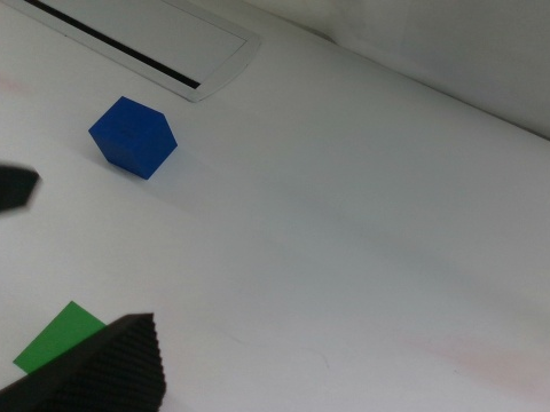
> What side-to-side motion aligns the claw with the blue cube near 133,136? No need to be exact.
My estimate is 219 mm to the left.
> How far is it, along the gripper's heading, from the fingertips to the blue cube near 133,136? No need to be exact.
Something like 376 mm.
